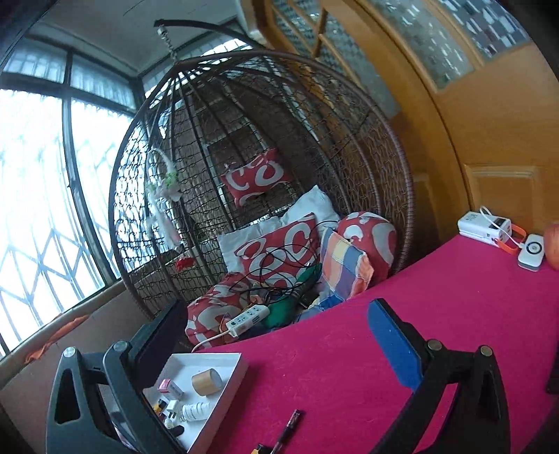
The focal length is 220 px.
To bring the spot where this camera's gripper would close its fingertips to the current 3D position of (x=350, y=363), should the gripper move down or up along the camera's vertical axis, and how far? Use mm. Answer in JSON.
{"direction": "down", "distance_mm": 173}

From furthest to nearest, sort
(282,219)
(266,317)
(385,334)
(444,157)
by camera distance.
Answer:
1. (282,219)
2. (266,317)
3. (444,157)
4. (385,334)

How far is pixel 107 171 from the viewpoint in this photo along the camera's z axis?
39.44 inches

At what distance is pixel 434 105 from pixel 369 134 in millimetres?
240

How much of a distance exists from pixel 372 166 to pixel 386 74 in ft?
1.05

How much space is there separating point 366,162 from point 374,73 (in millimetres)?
317

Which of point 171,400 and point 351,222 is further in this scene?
point 351,222

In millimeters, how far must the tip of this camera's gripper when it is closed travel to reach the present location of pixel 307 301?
525

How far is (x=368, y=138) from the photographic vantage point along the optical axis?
23.57 inches

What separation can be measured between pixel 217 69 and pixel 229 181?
1.769 ft

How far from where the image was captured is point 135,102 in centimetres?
136.7

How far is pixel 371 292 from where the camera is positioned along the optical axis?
0.44m

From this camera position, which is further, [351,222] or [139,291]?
[139,291]

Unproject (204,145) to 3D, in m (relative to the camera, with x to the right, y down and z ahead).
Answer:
(-0.362, -0.446, 0.950)

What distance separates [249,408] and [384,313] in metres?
0.34

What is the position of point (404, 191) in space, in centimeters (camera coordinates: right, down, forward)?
(33.0, -11.6, 48.3)

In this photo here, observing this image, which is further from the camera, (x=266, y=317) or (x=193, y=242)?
(x=193, y=242)

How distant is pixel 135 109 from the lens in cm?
131.4

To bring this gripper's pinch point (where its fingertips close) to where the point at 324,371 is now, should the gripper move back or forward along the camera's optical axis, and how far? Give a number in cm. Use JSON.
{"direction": "forward", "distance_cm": 17.4}

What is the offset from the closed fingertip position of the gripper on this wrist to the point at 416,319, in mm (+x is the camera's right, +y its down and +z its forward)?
(239, 109, 166)

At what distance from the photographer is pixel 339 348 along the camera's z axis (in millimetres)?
340

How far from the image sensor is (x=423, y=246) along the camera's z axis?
0.68 metres

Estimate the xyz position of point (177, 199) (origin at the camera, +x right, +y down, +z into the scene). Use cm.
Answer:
(-38.6, -13.7, 75.3)

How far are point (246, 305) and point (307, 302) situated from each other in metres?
0.21

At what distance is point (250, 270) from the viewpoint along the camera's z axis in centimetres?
88.7

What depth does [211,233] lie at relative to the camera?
1.04 metres

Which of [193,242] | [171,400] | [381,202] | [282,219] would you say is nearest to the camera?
[171,400]
